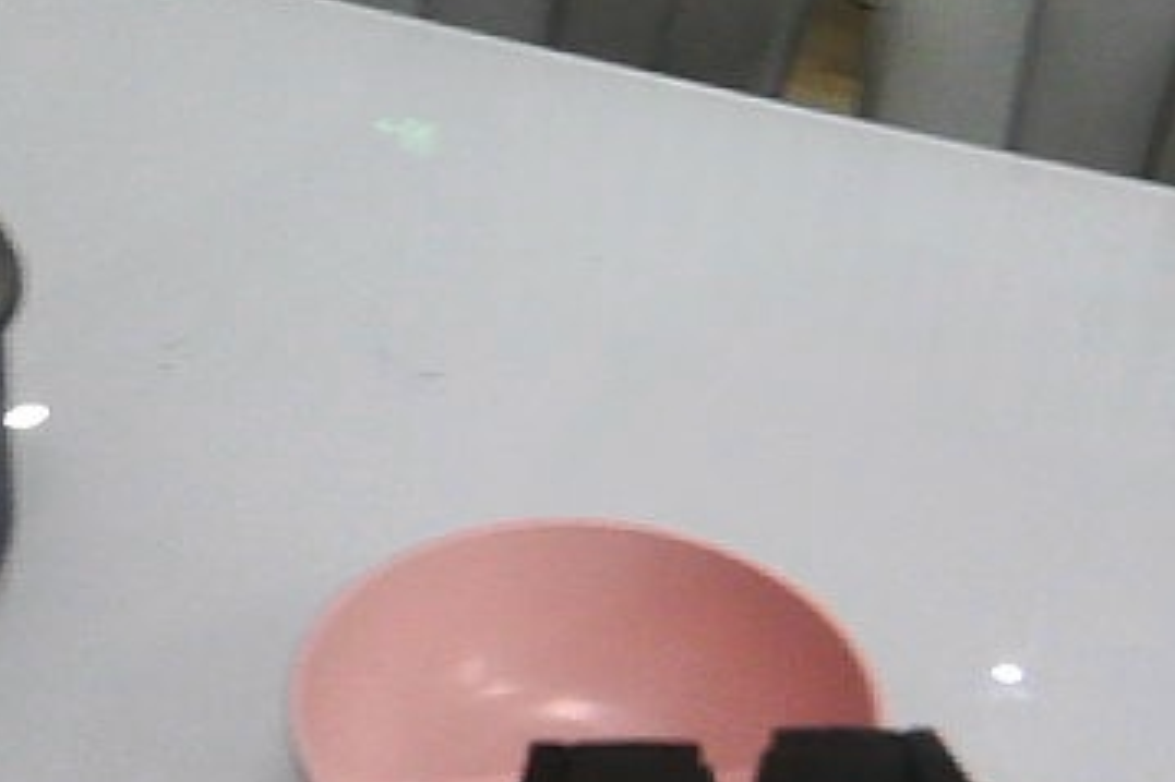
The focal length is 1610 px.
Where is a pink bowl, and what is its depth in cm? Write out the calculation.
Pixel: (499, 639)
Edges: (300, 750), (831, 622)
Apparent size = sqrt((831 - 300)^2 + (750 - 622)^2) = 546 px
Actual size ≈ 13.0 cm
Depth = focal length * actual size / apparent size = 1610 * 13.0 / 546 = 38.3 cm
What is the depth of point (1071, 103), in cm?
129.4
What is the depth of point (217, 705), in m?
0.434
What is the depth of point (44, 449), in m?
0.525
